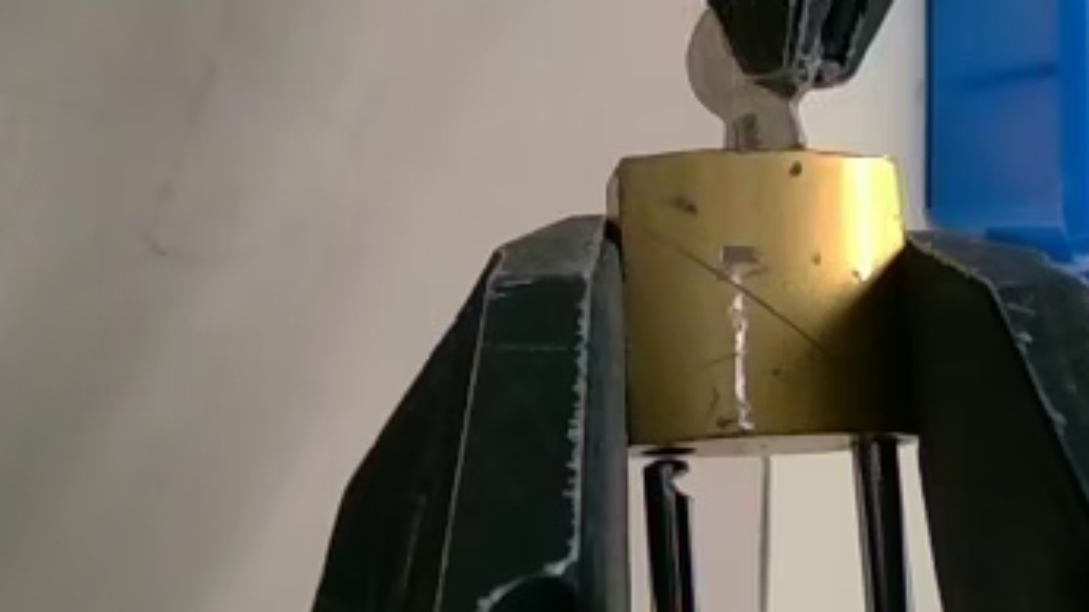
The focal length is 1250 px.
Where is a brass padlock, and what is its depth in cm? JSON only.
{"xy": [759, 285], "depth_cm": 9.8}
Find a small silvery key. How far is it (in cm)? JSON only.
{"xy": [740, 80], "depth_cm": 10.9}
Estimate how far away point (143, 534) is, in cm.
16.2
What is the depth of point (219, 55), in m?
0.181
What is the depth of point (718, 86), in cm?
11.1
